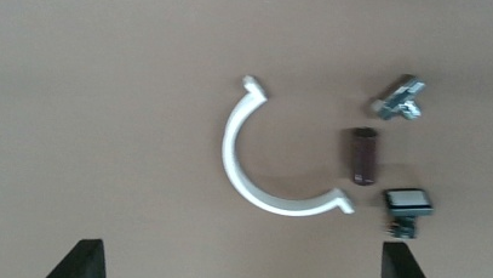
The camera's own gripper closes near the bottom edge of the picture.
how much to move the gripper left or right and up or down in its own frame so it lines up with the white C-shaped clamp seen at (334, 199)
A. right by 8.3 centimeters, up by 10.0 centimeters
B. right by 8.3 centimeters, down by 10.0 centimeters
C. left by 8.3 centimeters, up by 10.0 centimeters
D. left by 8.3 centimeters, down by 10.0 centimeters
B

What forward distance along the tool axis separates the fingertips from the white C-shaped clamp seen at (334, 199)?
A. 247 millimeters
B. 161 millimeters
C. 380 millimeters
C

